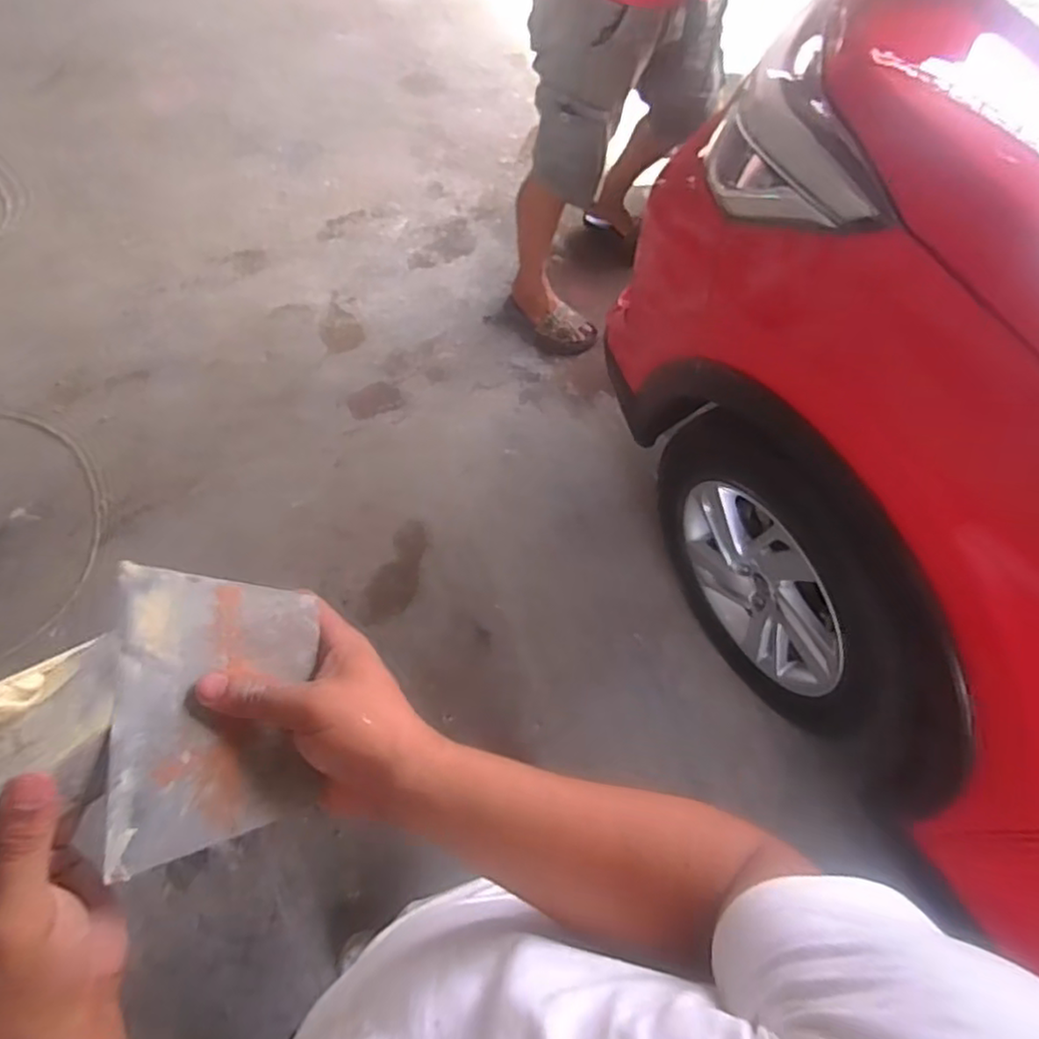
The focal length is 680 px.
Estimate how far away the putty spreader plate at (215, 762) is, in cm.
35.3
